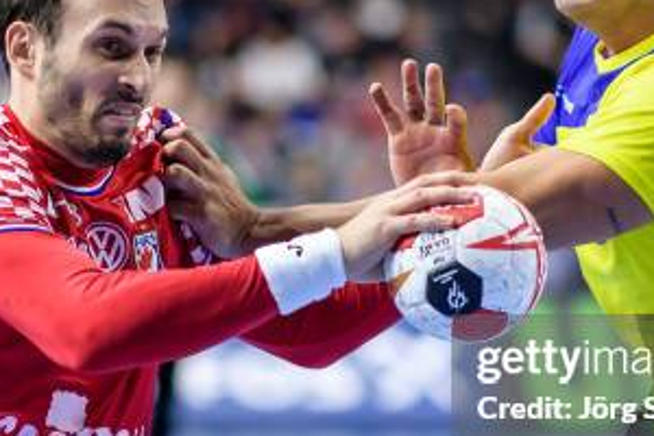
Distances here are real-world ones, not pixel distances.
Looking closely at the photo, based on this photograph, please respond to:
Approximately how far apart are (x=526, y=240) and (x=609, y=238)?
2.55 feet

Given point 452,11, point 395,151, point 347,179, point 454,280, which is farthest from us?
point 452,11

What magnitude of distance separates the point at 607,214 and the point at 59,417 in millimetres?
1233

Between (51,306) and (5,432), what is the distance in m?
0.85

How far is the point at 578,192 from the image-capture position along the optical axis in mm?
8570

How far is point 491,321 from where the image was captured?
8.30m

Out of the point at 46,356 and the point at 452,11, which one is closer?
the point at 46,356

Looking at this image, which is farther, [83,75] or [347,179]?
[347,179]

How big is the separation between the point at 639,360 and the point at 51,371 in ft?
5.23

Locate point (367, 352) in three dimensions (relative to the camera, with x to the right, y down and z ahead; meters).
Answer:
(0.28, 0.94, 30.01)

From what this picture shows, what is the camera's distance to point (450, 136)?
9.98 metres

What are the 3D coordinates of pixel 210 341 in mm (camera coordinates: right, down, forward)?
(-221, 234, 8125)

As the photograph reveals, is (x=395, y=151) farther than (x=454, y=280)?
Yes

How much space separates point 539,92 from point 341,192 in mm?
4506

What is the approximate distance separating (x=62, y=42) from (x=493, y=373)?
135 centimetres

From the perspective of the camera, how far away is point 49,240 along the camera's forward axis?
840 cm

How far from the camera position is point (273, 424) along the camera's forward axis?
30.5 meters

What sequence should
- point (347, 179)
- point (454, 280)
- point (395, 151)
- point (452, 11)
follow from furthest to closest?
point (452, 11), point (347, 179), point (395, 151), point (454, 280)

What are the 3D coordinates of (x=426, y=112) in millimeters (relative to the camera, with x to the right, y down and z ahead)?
(232, -247, 10016)

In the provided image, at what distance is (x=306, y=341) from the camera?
9.85 m

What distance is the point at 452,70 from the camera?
35.7 meters

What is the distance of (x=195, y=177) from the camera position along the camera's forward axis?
974 cm

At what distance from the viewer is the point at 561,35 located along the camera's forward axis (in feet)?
116
